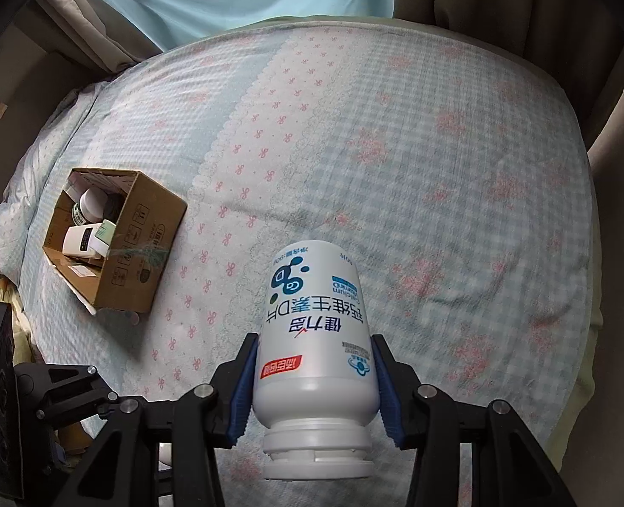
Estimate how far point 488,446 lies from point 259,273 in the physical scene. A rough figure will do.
0.26 metres.
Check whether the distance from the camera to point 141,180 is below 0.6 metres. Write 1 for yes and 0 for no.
1
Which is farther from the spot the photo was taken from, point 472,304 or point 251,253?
Point 251,253.
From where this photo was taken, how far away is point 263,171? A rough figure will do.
0.31 metres.
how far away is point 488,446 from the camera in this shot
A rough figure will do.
0.05 metres.
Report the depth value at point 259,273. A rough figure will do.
0.28 metres.
